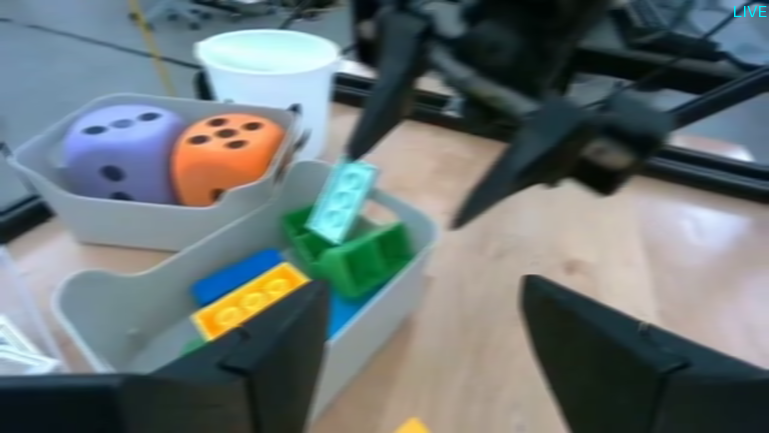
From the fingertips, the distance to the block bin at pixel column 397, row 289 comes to 13.1 cm.
